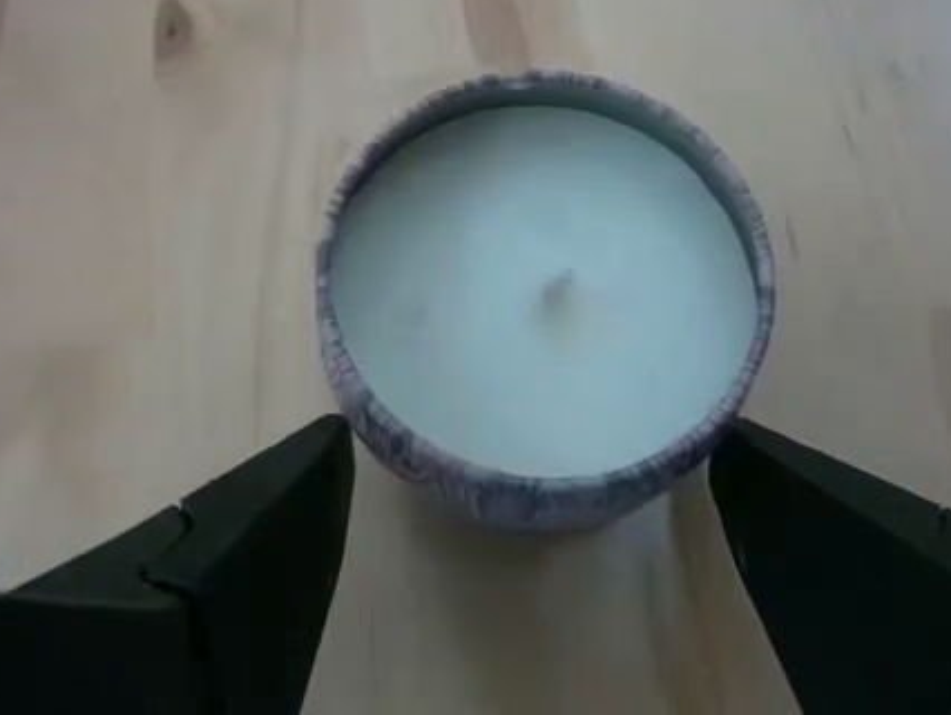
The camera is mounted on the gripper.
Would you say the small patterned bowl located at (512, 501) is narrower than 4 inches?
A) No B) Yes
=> B
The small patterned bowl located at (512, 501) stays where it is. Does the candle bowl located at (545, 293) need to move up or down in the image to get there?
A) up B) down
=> B
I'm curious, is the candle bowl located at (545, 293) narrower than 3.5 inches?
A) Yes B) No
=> A
